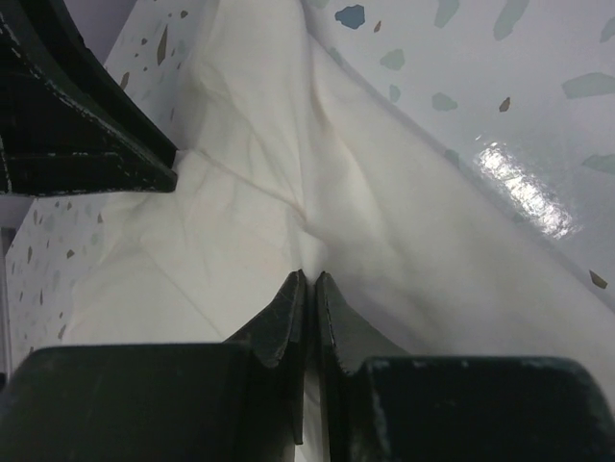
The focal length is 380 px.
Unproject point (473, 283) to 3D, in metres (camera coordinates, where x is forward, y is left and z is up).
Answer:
(0.123, -0.052, -0.015)

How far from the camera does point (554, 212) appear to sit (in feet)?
0.387

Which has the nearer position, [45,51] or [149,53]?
[45,51]

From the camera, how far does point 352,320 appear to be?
9.5 cm

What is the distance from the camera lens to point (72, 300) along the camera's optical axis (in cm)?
30.6

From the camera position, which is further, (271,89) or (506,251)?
(271,89)

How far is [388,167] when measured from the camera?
0.145 metres

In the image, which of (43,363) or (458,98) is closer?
(43,363)

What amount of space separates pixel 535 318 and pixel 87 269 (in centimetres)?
33.8

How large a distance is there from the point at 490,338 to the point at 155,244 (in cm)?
19.4

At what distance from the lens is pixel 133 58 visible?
32.4cm

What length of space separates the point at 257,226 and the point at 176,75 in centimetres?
16.4

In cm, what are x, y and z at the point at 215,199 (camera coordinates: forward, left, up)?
(20.3, 5.3, 2.0)

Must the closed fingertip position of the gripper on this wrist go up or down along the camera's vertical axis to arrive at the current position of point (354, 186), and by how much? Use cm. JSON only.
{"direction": "up", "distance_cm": 3.9}

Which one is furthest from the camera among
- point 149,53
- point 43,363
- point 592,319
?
point 149,53

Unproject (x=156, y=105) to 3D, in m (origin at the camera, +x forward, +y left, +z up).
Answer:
(0.287, 0.122, 0.101)

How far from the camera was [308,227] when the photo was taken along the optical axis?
15.9 cm

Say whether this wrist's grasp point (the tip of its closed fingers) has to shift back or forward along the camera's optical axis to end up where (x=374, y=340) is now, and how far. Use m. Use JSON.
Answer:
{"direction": "back", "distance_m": 0.067}

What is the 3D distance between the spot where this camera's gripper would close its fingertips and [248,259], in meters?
0.045

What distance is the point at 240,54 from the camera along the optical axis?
0.187 metres

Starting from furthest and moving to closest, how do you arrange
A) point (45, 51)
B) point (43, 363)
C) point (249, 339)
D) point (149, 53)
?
point (149, 53), point (45, 51), point (249, 339), point (43, 363)

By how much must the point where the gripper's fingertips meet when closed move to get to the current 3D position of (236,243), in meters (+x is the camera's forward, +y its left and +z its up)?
(0.038, 0.037, 0.014)

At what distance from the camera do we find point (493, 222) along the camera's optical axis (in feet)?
0.408

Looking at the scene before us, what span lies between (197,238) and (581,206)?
0.173 meters

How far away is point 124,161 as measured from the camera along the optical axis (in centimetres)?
20.4

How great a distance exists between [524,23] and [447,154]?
0.166ft
